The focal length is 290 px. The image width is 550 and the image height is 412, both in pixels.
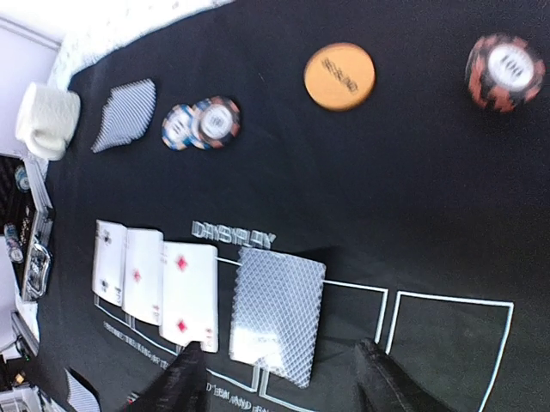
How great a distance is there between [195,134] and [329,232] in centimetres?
13.6

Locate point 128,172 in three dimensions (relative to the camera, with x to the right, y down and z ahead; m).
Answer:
(-0.154, -0.033, 0.277)

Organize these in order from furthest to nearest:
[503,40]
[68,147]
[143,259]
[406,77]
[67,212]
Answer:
[68,147] → [67,212] → [143,259] → [406,77] → [503,40]

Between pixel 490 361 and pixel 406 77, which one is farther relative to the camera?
pixel 406 77

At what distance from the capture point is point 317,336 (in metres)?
0.170

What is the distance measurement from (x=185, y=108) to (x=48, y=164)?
0.373m

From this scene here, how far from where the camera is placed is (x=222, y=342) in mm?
201

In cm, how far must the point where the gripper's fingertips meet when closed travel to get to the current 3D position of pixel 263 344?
10.0

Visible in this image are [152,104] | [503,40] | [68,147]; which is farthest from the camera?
[68,147]

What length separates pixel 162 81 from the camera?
270 mm

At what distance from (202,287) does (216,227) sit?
47 millimetres

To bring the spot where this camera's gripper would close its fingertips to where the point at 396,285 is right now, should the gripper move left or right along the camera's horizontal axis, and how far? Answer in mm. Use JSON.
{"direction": "right", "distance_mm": 67}

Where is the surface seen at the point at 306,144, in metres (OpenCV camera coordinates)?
(0.019, -0.039, 0.189)

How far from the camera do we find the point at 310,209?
0.183 meters

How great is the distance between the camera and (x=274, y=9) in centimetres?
21.5

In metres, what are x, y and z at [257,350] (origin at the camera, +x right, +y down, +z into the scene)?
(-0.013, 0.101, 0.185)

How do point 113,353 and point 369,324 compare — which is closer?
point 369,324

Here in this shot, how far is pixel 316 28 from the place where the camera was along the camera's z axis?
19.5cm

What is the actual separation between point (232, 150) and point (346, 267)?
0.118 m

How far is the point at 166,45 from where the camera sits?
0.918 feet

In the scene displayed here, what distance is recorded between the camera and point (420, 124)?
156mm

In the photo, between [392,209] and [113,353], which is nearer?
[392,209]

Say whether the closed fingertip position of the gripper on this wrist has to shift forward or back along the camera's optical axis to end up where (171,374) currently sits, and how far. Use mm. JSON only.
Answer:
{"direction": "back", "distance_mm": 25}

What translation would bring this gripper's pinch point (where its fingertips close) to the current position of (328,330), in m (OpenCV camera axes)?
(0.031, 0.025, 0.074)

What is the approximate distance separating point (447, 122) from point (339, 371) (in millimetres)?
166

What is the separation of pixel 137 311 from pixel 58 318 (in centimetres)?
24.8

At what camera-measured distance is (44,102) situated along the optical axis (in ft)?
1.025
